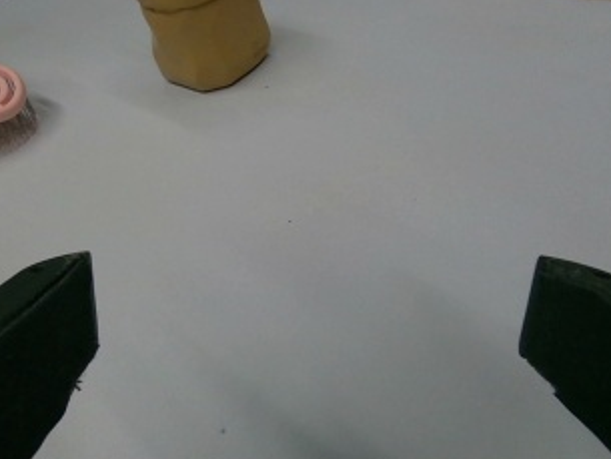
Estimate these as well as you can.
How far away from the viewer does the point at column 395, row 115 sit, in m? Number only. 0.262
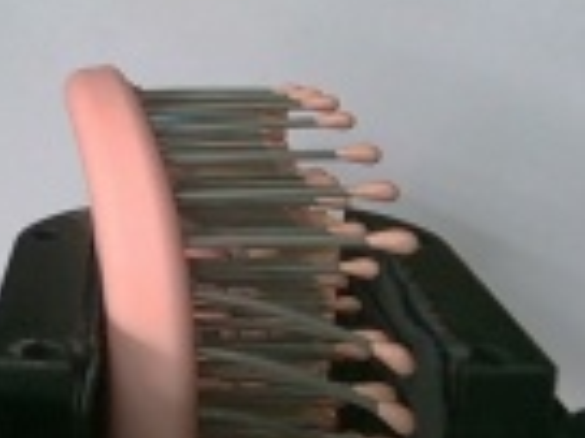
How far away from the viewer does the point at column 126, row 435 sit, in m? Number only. 0.080
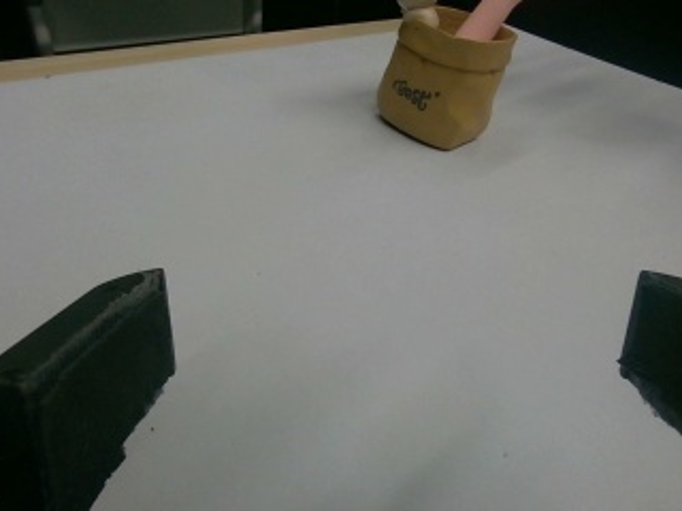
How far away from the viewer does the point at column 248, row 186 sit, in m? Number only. 0.267
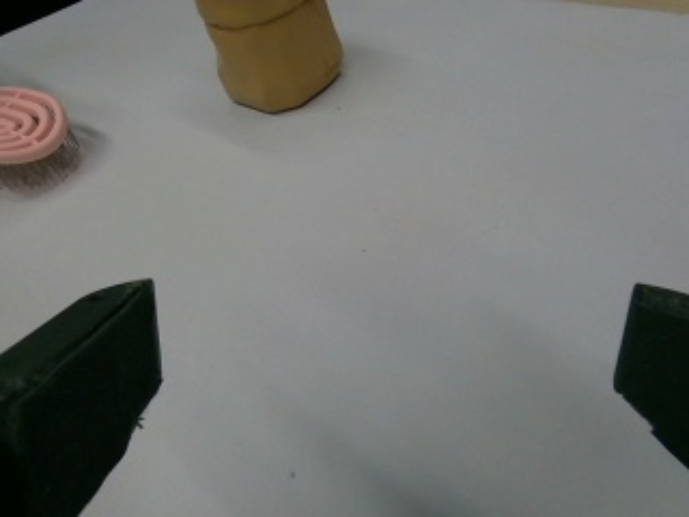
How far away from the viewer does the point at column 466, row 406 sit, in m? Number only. 0.160
